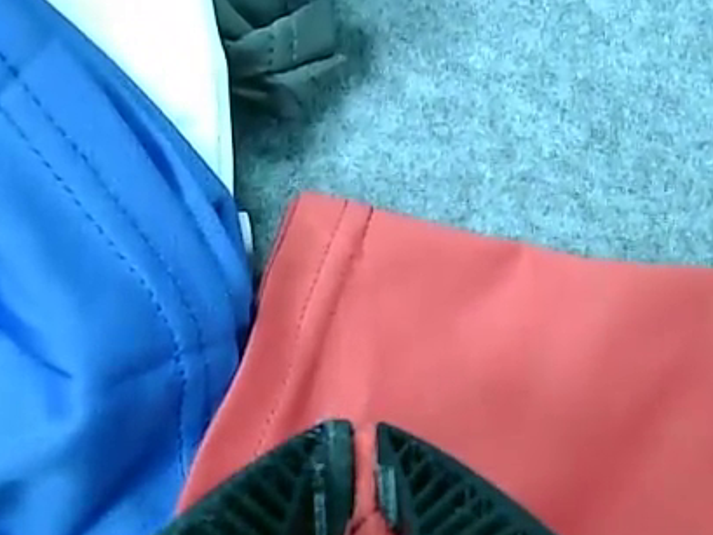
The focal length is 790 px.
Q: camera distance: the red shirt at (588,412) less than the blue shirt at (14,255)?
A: no
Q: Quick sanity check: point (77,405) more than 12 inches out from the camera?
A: no
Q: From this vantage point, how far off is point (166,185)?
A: 0.164 metres
